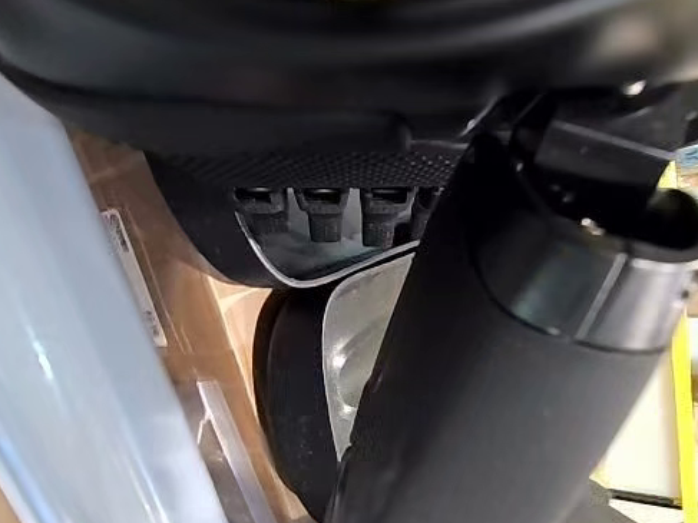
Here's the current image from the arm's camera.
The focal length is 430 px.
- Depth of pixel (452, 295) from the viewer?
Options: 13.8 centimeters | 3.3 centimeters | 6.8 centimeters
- 6.8 centimeters
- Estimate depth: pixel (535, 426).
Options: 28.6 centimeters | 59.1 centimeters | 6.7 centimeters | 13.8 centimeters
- 6.7 centimeters
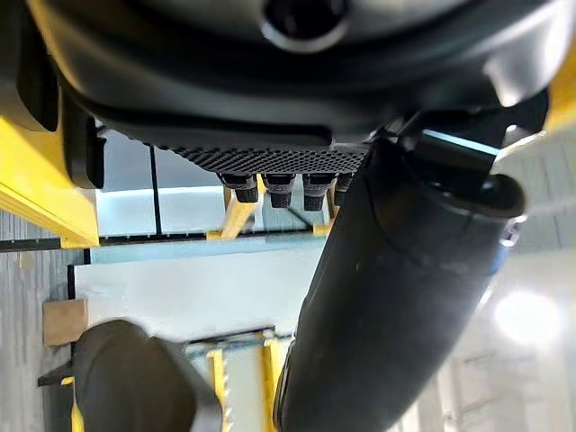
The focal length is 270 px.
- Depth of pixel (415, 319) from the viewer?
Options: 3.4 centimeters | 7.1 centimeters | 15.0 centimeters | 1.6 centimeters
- 7.1 centimeters
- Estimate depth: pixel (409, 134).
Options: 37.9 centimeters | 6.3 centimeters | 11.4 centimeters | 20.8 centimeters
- 6.3 centimeters
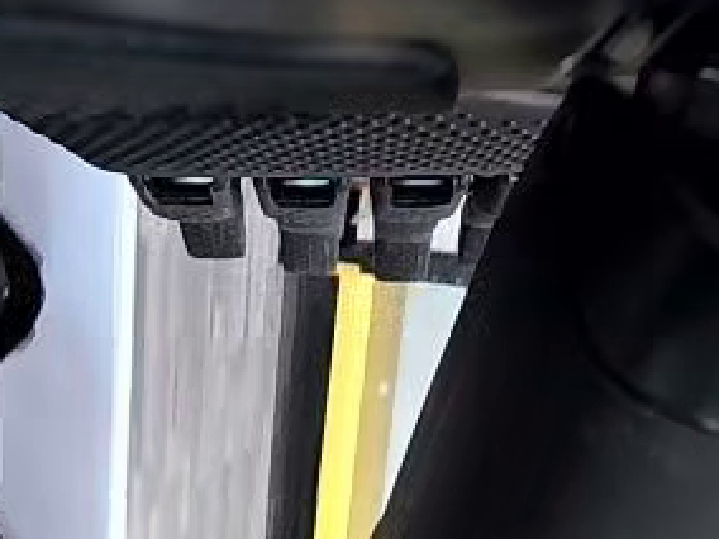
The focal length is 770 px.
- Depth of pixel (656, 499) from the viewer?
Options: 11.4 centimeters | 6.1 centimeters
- 6.1 centimeters
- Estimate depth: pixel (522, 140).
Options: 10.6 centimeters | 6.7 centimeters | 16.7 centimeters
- 10.6 centimeters
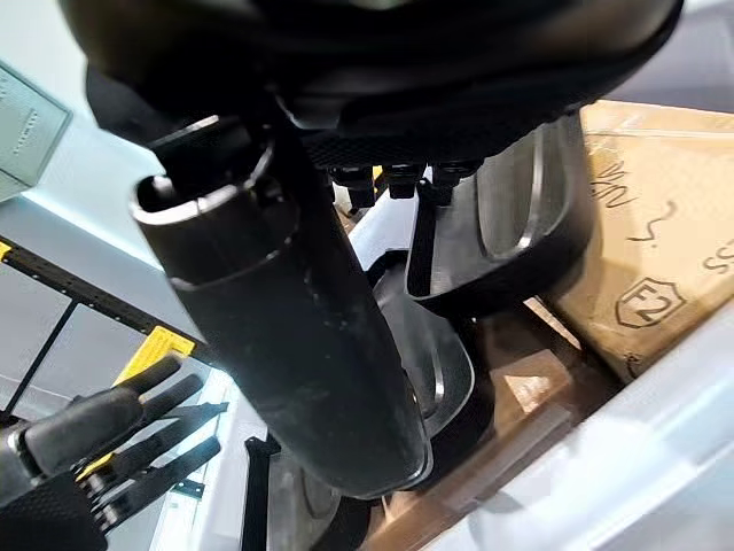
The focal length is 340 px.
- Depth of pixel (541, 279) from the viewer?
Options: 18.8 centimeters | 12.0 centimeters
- 18.8 centimeters
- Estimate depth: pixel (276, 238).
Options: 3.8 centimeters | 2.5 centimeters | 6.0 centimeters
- 6.0 centimeters
